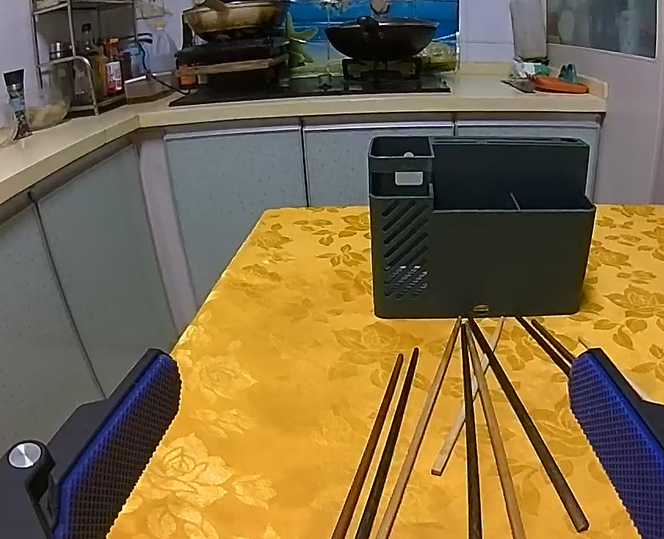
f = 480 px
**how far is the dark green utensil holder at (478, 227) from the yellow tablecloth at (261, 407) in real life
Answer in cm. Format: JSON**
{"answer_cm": 24.1}

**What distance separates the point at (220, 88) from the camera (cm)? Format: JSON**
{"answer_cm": 129.8}

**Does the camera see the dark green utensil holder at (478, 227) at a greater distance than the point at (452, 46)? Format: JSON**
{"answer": false}

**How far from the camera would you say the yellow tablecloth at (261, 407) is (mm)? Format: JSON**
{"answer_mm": 377}

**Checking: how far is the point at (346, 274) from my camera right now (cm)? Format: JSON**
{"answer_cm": 56.0}

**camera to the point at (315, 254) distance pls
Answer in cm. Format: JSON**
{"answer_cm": 61.2}

